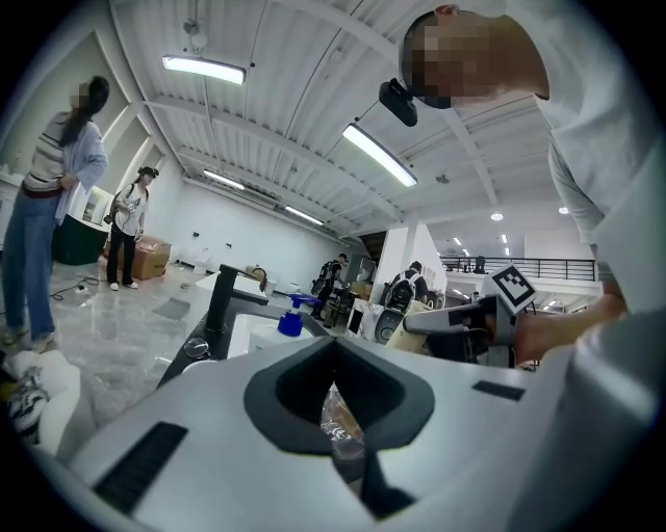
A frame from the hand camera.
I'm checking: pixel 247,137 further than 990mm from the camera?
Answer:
yes
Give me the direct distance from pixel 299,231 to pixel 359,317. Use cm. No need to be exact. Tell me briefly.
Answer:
The straight-line distance between pixel 299,231 and pixel 359,317 is 308cm.
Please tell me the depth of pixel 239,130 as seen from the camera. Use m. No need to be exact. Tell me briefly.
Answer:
The distance between the lens and pixel 239,130 is 1.72m.
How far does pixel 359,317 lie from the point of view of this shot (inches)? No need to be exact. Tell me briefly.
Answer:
The estimated depth of pixel 359,317 from the camera is 110in.
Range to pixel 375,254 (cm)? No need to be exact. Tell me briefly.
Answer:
Seen from the camera, pixel 375,254 lies at a depth of 449cm.
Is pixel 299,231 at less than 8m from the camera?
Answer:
yes
